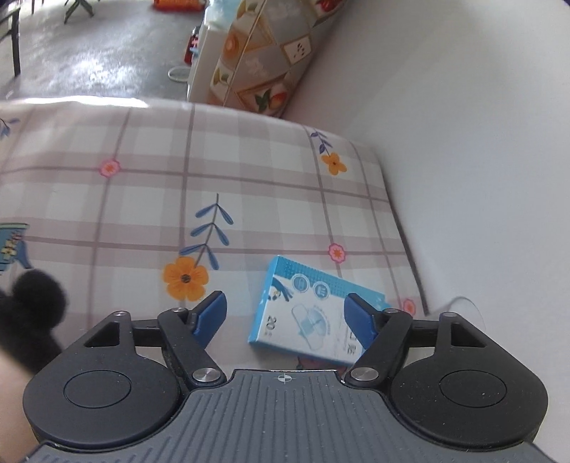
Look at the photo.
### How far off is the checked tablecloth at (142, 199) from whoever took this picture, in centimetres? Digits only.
20

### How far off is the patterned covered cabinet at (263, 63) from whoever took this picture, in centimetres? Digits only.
46

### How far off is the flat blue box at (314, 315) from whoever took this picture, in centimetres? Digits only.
19

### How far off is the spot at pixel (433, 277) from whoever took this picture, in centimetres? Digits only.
29

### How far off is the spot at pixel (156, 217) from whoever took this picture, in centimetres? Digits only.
20

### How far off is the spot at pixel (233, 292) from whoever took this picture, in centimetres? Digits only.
20

